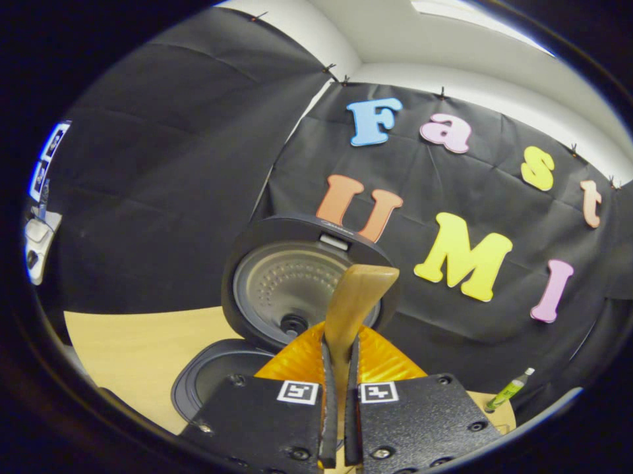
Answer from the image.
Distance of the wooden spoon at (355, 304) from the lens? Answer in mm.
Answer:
111 mm
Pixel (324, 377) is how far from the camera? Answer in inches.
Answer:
3.1 in
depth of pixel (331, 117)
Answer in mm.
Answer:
937 mm
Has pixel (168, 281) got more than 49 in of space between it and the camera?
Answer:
No
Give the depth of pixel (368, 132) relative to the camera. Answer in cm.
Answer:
86.0 cm
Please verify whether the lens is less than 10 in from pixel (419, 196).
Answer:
No
